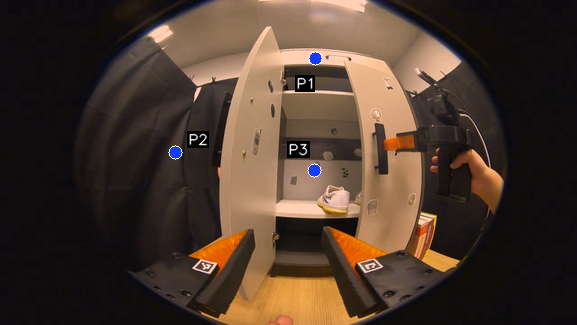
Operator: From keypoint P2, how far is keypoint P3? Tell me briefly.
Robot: Straight-line distance, keypoint P2 to keypoint P3: 93.0 cm.
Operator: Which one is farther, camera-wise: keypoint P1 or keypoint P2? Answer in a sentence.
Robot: Between keypoint P1 and keypoint P2, the object deeper in the scene is keypoint P2.
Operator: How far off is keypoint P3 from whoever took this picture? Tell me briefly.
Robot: Keypoint P3 appears at a camera distance of 70.9 cm.
